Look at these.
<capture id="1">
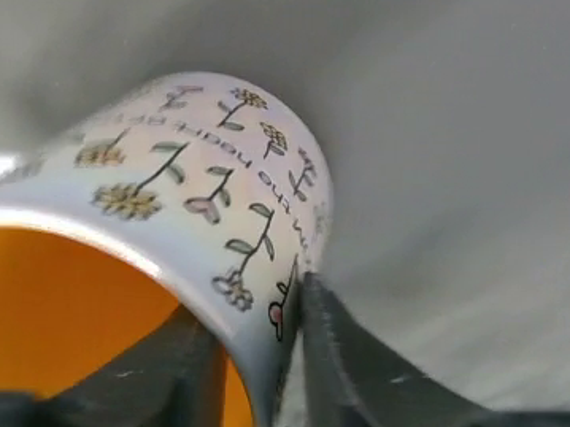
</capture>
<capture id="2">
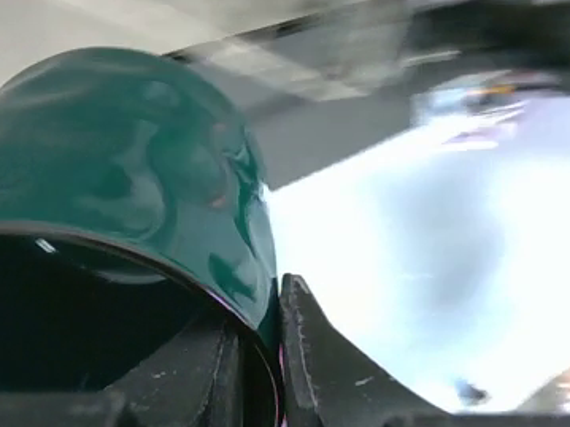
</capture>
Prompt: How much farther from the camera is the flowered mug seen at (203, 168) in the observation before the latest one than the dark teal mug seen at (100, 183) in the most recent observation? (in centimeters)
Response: 2.4 cm

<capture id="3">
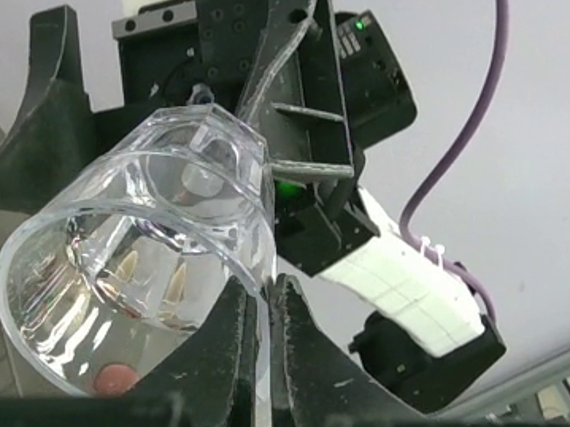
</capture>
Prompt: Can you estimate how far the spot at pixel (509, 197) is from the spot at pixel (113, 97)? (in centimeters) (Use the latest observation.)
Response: 58.5 cm

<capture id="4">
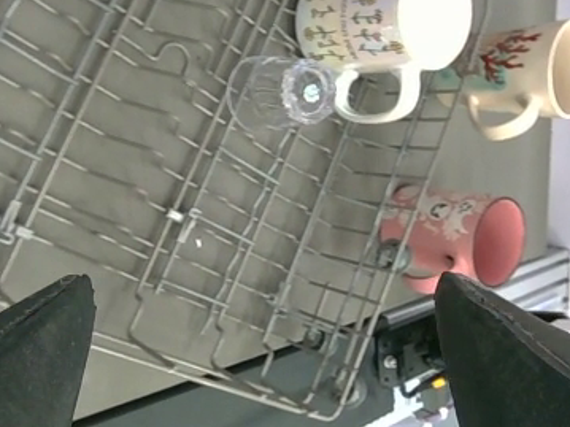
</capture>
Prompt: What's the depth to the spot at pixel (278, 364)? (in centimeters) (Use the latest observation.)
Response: 59.1 cm

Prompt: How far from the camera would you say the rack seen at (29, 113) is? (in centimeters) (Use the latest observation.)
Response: 41.3 cm

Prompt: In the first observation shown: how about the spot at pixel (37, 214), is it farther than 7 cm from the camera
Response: Yes

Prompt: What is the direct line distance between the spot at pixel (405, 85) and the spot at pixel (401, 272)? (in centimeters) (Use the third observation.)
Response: 16.6 cm

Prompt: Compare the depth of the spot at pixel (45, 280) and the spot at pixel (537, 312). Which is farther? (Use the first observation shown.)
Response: The spot at pixel (537, 312)

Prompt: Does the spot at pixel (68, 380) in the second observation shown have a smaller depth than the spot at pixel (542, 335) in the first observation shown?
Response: Yes

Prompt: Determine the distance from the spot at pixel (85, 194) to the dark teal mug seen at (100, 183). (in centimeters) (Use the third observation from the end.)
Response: 0.5 cm

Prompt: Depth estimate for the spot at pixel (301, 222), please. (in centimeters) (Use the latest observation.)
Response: 58.1 cm

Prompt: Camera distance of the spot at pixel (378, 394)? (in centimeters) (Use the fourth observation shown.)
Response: 68.6 cm

